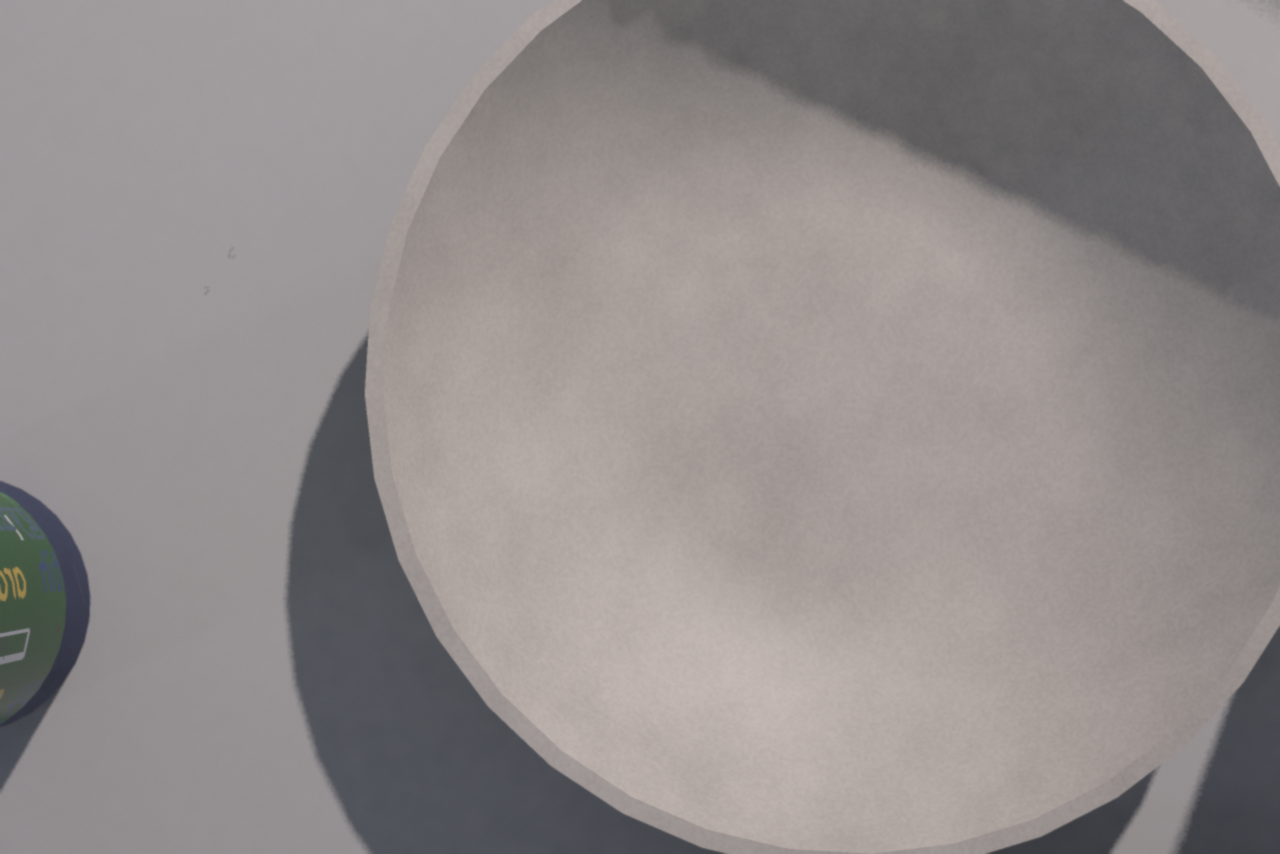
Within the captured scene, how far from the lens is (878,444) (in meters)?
0.340

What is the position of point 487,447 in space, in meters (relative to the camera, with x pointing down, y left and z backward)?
(0.004, 0.027, -0.327)

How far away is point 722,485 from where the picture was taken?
340mm

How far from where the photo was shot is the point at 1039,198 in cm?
33.8

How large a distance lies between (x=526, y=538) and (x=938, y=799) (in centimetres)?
8.3

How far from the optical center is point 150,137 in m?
0.347

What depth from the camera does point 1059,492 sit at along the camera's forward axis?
33.9 cm

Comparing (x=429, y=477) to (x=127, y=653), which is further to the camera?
(x=127, y=653)

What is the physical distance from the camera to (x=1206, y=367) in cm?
32.6

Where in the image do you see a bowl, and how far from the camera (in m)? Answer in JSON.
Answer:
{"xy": [841, 408], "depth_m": 0.340}

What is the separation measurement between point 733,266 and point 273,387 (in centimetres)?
8.7

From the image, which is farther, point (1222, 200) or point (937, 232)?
point (937, 232)

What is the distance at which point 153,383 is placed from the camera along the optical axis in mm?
345

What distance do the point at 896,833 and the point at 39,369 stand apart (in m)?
0.175

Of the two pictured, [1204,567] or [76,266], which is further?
[76,266]

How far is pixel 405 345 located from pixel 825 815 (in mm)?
105

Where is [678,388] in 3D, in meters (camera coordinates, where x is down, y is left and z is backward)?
(-0.007, -0.007, -0.341)

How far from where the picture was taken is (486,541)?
0.321m
